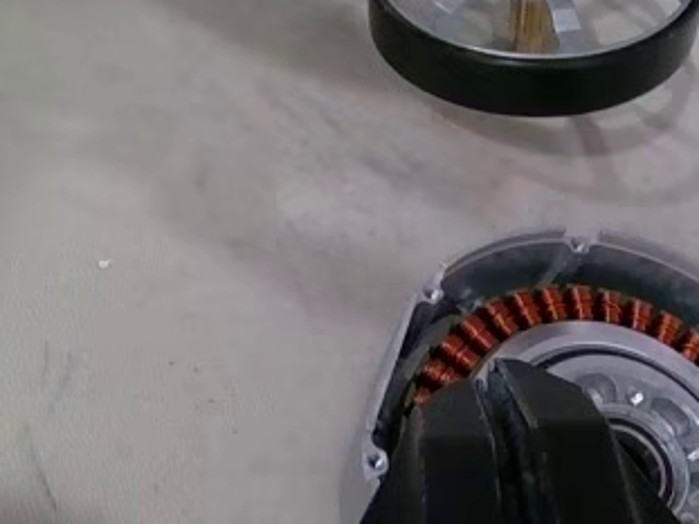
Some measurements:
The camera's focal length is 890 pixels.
[request] between the point at (273,448) and the point at (158,149) which is further from camera
[reply] the point at (158,149)
[request] In the actual world, the point at (142,351) is how far from the point at (196,315)?
[reply] 1.3cm
[request] Not the pixel distance, the real one: how far is the point at (691,295) from the point at (131,493)?
[reply] 11.3cm
